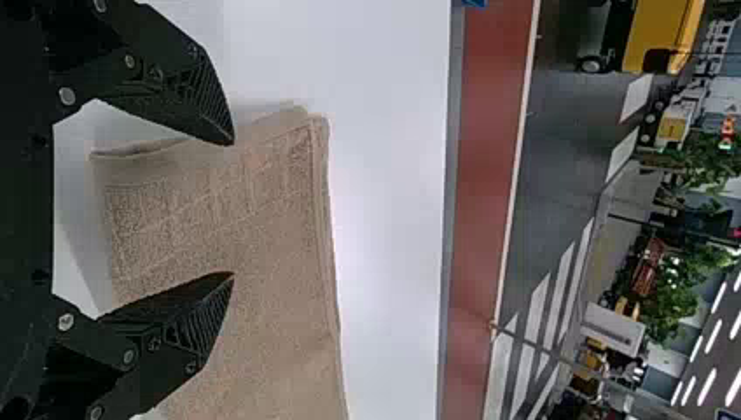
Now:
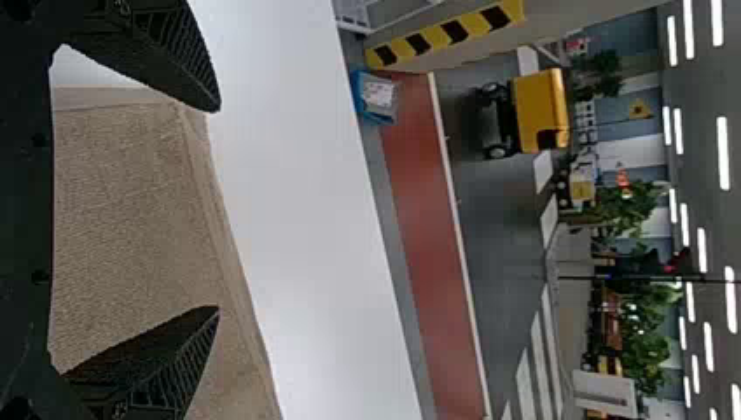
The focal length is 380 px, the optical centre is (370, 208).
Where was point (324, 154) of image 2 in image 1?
[406, 27]
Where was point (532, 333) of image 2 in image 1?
[561, 261]
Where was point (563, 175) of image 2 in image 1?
[657, 108]
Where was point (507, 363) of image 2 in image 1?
[528, 280]
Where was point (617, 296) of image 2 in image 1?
[664, 247]
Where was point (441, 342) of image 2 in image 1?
[470, 247]
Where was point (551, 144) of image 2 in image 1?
[660, 67]
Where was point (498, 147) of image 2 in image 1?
[594, 60]
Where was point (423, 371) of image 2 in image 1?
[446, 269]
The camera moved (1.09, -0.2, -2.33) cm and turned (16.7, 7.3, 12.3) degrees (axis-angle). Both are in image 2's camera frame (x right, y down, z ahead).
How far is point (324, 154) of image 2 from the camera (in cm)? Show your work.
Same point in image 1: (406, 27)
Lens distortion: small
Corrected for the turn = (406, 27) rotated by (-16.7, -7.3, -12.3) degrees = (332, 150)
Shift in x = 332 - 324 = 8 px, too small to triangulate
Depth ~ 41.6 cm
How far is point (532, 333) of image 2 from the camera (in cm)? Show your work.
Same point in image 1: (561, 261)
Lens distortion: small
Corrected for the turn = (561, 261) rotated by (-16.7, -7.3, -12.3) degrees = (533, 336)
Shift in y = 336 - 333 = 3 px, too small to triangulate
Depth ~ 483.9 cm
